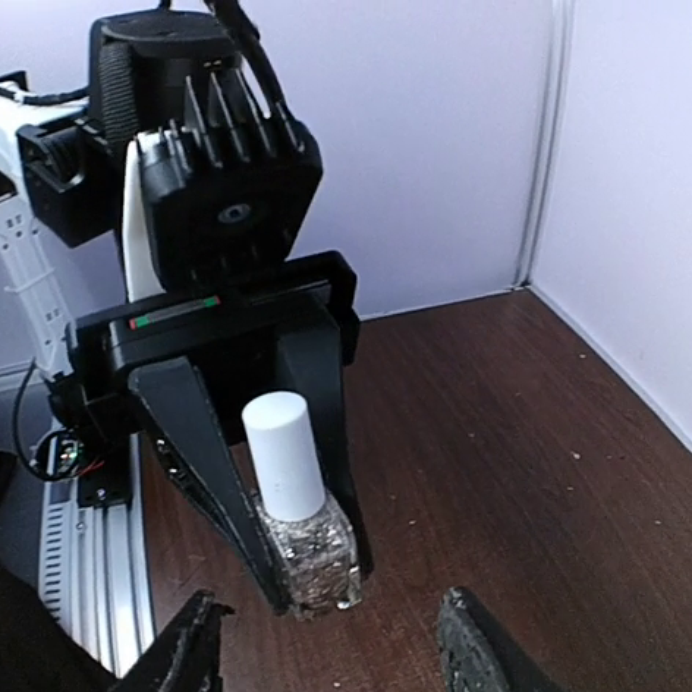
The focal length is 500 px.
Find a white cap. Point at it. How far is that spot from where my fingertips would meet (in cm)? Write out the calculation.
Where the fingertips would meet: pixel (331, 615), depth ≈ 9.2 cm
White cap: pixel (276, 418), depth ≈ 11.3 cm
Forward = object depth − fingertip depth = 11.3 − 9.2 = 2.1 cm
Right of the fingertips ≈ -1.2 cm
Down from the fingertips ≈ -3.8 cm
Distance = √(forward² + right² + down²) = √(2.1² + (-1.2)² + (-3.8)²) = 4.5 cm
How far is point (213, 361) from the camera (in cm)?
15.0
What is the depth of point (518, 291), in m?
0.872
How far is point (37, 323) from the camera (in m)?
0.447
